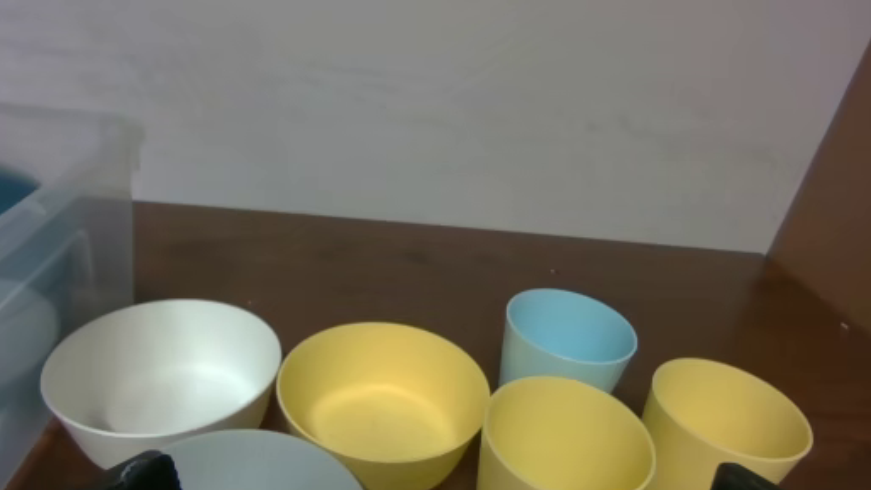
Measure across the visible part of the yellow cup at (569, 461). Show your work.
True span ≈ 7.3 cm
Edges: (481, 460), (655, 463)
Span in the image = √((655 − 481)² + (463 − 460)²) = 174 px
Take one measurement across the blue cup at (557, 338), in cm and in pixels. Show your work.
True span ≈ 7.4 cm
Edges: (505, 335), (635, 343)
Span in the image = √((635 − 505)² + (343 − 335)²) = 130 px
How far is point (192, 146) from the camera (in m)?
0.547
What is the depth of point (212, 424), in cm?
26.0
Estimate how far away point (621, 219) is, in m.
0.633
